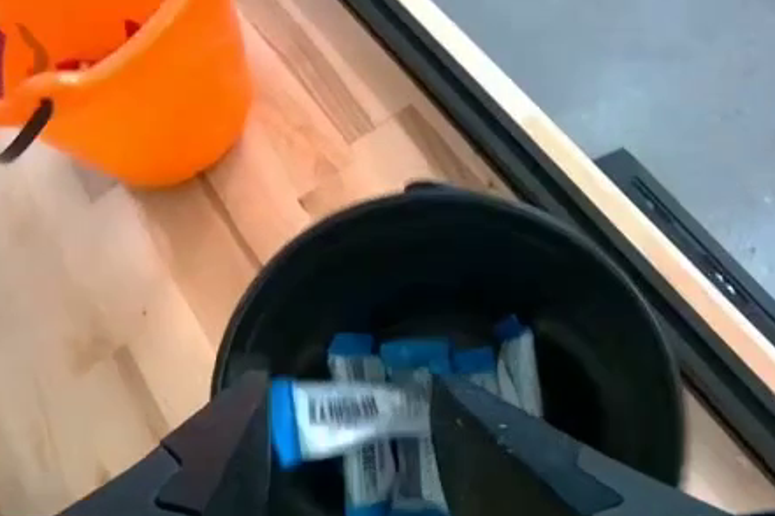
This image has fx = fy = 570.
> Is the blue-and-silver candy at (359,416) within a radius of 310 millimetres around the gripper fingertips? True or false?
True.
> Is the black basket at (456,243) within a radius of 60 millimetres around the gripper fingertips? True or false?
False.
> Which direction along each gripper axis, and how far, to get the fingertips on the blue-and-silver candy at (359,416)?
Right: 9 millimetres, down: 72 millimetres, forward: 113 millimetres.
